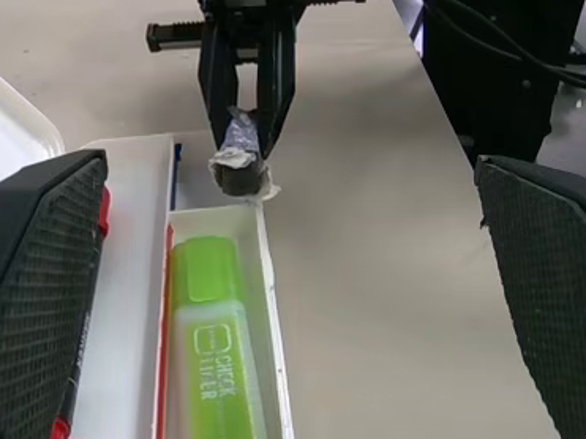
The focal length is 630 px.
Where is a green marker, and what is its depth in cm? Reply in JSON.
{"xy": [221, 423], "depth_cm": 18.0}
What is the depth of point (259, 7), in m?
0.287
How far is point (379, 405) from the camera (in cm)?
19.8
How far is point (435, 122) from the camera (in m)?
0.336
